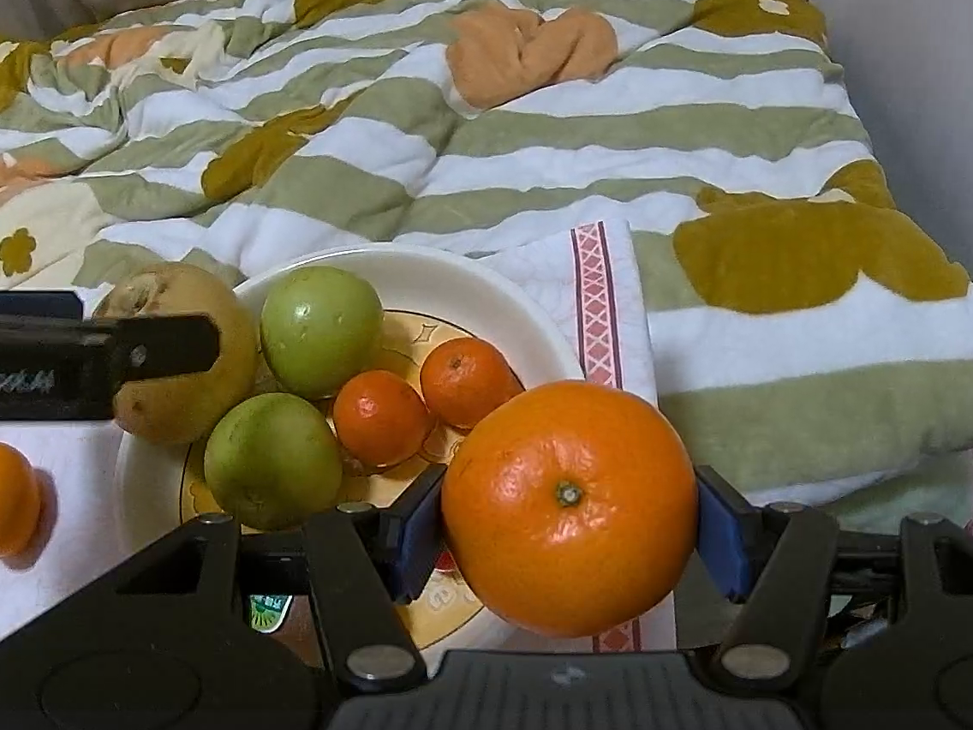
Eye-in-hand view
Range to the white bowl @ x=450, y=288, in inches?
11.2 in
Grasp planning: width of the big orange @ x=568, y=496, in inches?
2.0 in
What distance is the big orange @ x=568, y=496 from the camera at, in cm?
11.3 cm
